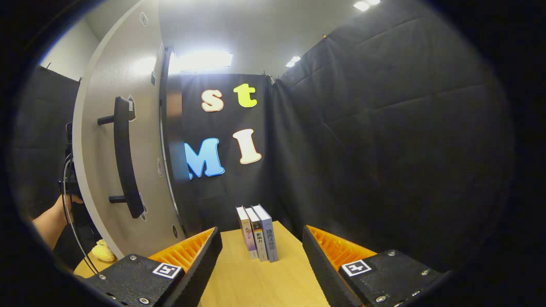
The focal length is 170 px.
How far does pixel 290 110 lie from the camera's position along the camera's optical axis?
3.802 feet

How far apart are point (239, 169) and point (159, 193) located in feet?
2.65

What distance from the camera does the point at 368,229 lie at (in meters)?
0.62

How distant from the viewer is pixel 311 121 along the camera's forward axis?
3.195 feet

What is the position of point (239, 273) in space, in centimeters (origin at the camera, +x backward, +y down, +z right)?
(-47.6, 53.4, -12.0)

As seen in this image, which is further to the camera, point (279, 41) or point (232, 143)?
point (279, 41)

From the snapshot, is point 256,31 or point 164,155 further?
point 256,31

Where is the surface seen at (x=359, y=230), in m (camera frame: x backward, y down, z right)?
(-0.659, 0.425, 0.440)

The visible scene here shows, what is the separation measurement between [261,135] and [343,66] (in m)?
0.80

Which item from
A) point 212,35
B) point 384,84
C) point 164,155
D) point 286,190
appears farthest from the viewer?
point 212,35

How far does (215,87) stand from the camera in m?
1.18

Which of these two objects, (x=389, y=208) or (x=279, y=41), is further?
(x=279, y=41)

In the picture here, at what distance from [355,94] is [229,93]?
95.8 centimetres

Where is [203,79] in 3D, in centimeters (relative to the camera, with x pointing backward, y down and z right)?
(-115.4, -70.0, -56.5)

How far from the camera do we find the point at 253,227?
1.703ft

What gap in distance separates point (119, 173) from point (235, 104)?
3.993 ft

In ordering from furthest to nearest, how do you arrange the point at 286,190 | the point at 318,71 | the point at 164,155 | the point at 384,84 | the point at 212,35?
the point at 212,35 → the point at 286,190 → the point at 318,71 → the point at 384,84 → the point at 164,155

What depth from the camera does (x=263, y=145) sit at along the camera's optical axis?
121.7 cm

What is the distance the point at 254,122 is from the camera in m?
1.24

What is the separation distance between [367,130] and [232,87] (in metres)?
1.09

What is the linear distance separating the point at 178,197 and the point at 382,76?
2.933 ft

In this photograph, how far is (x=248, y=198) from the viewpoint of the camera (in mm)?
1107

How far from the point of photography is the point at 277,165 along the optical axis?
1.19 m
